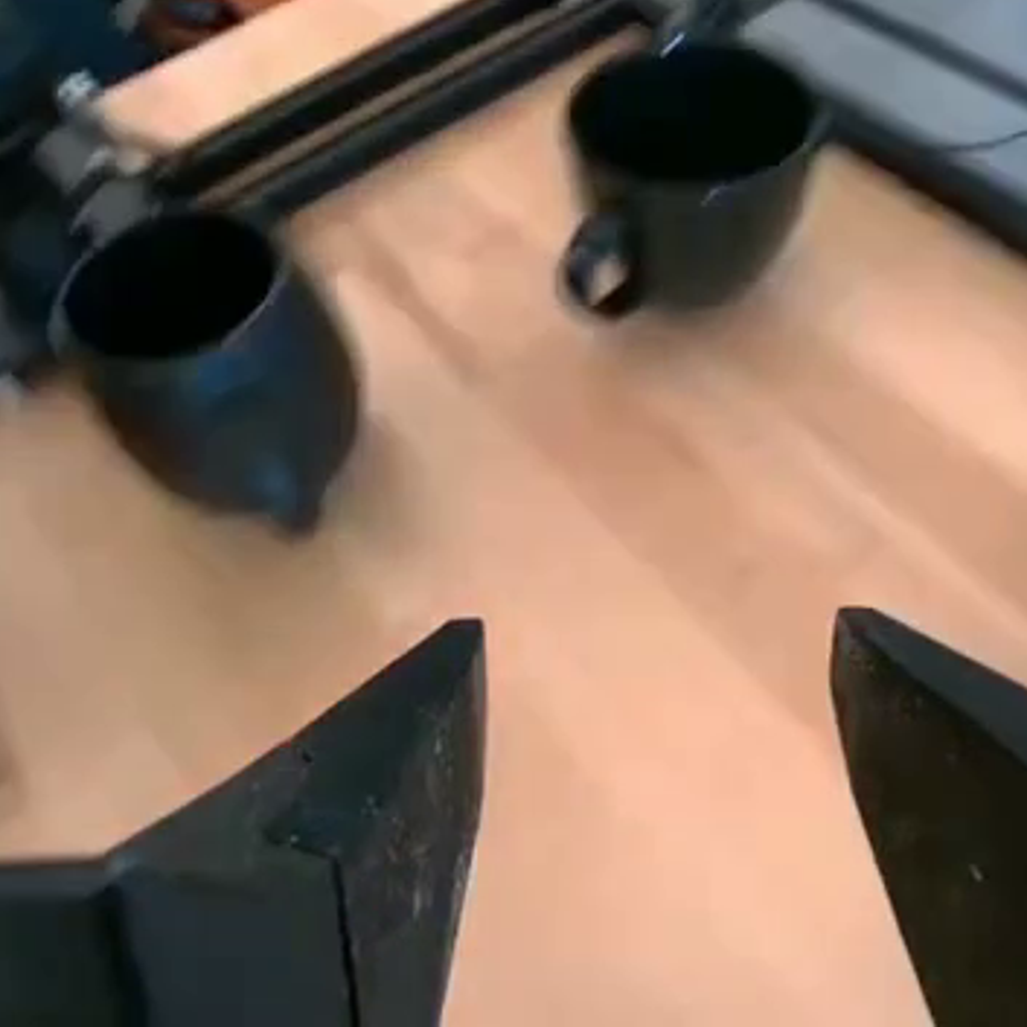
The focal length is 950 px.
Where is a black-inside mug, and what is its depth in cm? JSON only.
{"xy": [210, 382], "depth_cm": 32.6}
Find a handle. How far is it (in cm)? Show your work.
Pixel: (600, 242)
Edge pixels: (584, 223), (612, 318)
Span in pixels = √((612 - 584)² + (318 - 223)²) = 99 px
Actual span ≈ 4.4 cm
Distance = focal length · actual span / span in pixels = 950 · 4.4 / 99 = 42.2 cm
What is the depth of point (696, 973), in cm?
30.1
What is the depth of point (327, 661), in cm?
37.3
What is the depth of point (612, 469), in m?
0.41
